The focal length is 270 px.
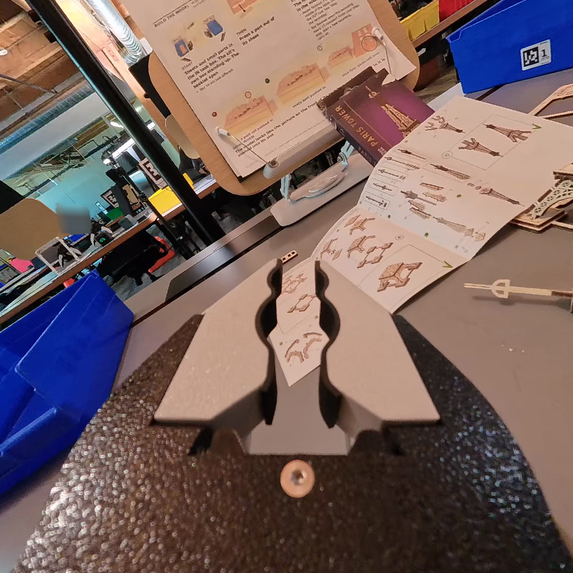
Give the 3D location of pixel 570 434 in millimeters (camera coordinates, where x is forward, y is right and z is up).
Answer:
(112, 124, -65)

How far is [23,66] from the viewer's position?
182.80 inches

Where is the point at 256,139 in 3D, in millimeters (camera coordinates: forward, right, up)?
(383, -41, 202)

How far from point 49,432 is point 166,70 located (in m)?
0.46

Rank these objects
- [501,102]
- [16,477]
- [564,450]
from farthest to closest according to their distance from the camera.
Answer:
1. [501,102]
2. [16,477]
3. [564,450]

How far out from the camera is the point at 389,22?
0.39 metres

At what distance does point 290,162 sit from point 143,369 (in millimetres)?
365

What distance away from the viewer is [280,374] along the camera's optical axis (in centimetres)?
22.8

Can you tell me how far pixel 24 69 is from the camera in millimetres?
4683

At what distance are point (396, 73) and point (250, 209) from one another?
1.81 meters

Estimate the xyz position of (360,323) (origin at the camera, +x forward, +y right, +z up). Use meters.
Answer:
(0.091, 0.025, -0.013)

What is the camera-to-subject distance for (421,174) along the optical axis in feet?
0.91

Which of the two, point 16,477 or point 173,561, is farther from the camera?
point 16,477

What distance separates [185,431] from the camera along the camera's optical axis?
0.06 metres

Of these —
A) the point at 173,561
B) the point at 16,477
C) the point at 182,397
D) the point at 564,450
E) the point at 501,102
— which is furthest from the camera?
the point at 501,102

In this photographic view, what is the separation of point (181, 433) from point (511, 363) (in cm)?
17.1

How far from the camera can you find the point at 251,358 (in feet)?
0.26

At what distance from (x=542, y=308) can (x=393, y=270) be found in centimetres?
10.5

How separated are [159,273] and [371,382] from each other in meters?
3.90

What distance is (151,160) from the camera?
742 mm

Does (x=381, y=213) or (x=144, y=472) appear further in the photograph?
(x=381, y=213)

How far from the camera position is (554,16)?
35.8 cm

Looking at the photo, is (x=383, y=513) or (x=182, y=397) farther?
(x=182, y=397)
